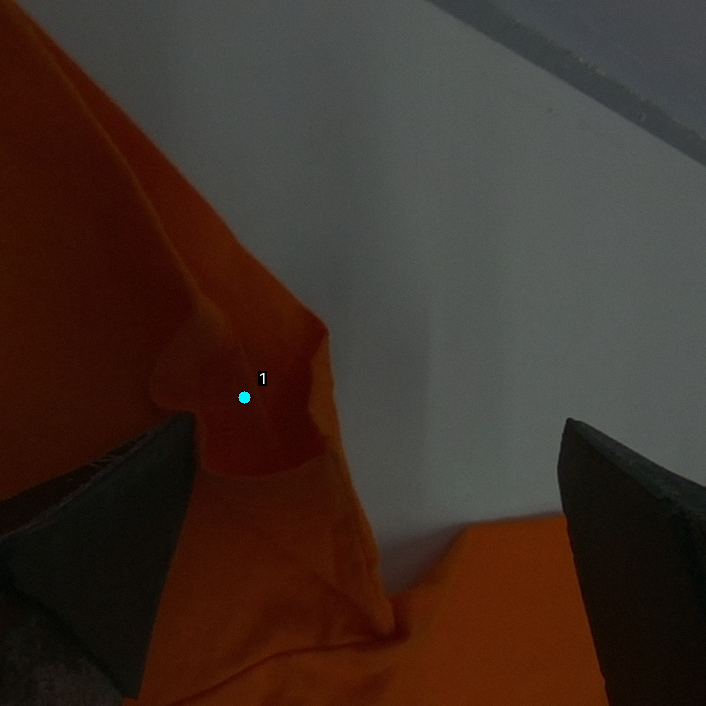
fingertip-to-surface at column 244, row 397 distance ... 3.4 cm
